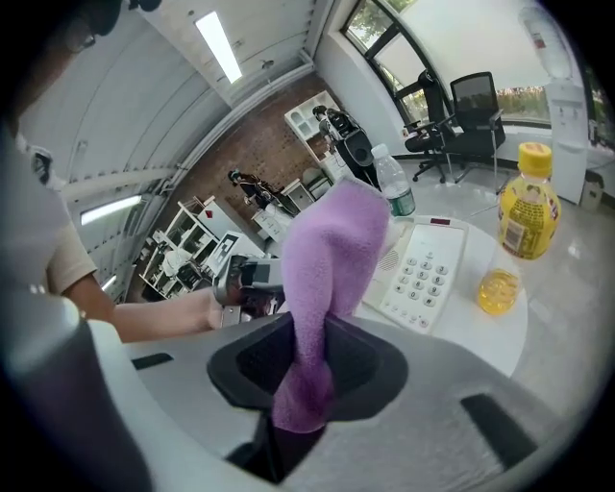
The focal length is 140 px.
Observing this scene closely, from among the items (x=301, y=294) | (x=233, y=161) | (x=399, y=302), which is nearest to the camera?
(x=301, y=294)

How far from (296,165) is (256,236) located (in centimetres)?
185.0

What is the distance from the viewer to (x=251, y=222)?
3345 mm

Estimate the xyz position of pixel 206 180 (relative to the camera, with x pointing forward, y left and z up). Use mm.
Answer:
(2741, 2359, 1412)

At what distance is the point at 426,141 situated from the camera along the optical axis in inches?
43.54

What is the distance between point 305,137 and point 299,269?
3.169m

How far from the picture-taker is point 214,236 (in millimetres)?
2707

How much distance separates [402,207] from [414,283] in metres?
0.181

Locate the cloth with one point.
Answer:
(326,280)

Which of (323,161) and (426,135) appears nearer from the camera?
(426,135)

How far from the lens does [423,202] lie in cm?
125.3

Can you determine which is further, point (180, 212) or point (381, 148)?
point (180, 212)

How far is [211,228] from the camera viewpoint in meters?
2.636

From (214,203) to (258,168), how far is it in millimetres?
1175

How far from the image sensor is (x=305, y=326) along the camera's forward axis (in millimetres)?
85

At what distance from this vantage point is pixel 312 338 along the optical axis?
84 millimetres

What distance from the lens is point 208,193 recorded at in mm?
2875

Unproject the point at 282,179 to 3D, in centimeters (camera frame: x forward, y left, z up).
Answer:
(303.4, 61.3, 139.5)
